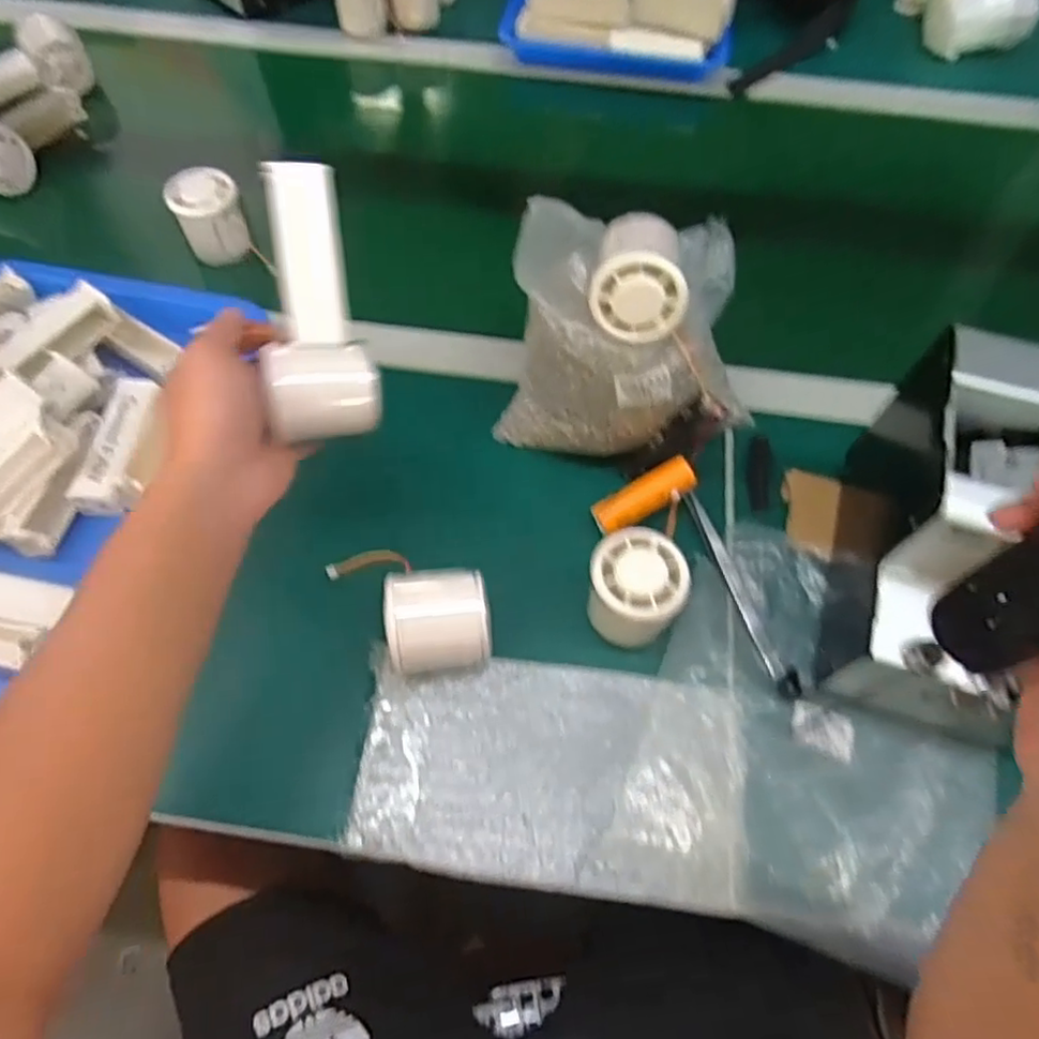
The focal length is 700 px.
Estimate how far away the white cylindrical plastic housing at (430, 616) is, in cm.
43.6
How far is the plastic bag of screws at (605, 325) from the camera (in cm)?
48.7
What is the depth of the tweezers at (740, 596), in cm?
47.4
